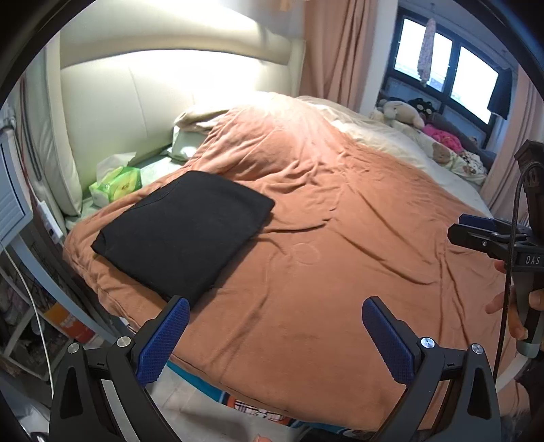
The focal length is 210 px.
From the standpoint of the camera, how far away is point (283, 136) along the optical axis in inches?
23.47

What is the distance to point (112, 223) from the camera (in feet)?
1.030

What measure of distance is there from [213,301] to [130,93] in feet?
2.031

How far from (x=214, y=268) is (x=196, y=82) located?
28.79 inches

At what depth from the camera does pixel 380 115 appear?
1.315 metres

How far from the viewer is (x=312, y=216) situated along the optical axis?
491 mm

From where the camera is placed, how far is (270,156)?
0.565m

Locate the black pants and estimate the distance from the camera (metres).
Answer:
(185, 231), 0.339 metres

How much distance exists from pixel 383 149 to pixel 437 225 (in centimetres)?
53.9

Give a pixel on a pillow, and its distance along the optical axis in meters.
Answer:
[190,136], 0.594 meters

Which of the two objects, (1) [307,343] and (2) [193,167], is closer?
(1) [307,343]

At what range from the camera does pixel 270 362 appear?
0.796ft

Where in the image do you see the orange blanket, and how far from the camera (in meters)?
[340, 238], 0.454 meters

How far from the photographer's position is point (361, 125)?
1.047 metres

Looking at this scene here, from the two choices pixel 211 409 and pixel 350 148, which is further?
pixel 350 148

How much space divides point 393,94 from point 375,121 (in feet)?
3.810

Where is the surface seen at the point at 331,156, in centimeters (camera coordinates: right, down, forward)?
(22.1, -29.5, 72.3)

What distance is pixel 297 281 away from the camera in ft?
1.153

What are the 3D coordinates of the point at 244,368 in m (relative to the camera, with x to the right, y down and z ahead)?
(-0.035, 0.172, 0.232)

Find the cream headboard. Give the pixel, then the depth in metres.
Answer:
(153, 95), 0.477 metres

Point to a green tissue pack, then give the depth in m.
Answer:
(116, 185), 0.401 m

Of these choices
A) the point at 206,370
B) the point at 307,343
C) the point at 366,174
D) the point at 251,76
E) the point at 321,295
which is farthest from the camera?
the point at 251,76
